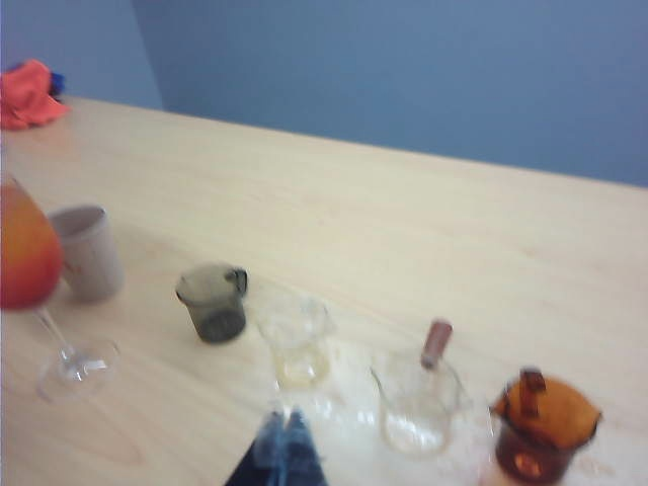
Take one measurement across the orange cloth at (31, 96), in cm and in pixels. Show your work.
True span: about 14.7 cm
Edges: (28, 60), (35, 126)
Apparent span = sqrt((35 - 28)^2 + (126 - 60)^2) = 66 px
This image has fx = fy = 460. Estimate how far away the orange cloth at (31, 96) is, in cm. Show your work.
Depth = focal length * true span / apparent span = 460 * 14.7 / 66 = 102.5 cm
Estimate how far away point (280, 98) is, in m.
2.13
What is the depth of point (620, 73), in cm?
138.8
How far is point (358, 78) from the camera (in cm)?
185.1
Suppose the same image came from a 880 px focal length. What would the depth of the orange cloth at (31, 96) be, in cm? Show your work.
Depth = focal length * true span / apparent span = 880 * 14.7 / 66 = 196.0 cm
